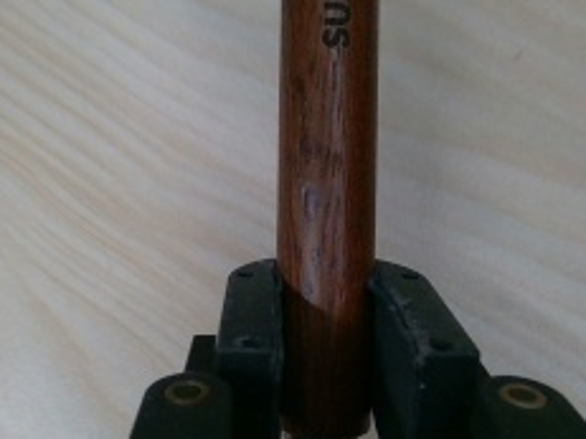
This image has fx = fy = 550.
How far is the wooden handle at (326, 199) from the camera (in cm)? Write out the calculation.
True span: about 1.5 cm
Edge pixels: (280, 199), (374, 201)
Apparent span = sqrt((374 - 280)^2 + (201 - 199)^2) = 94 px
Distance from the camera = focal length * true span / apparent span = 550 * 1.5 / 94 = 8.8 cm
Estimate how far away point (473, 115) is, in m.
0.150
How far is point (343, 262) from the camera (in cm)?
8.9
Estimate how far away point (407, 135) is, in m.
0.150
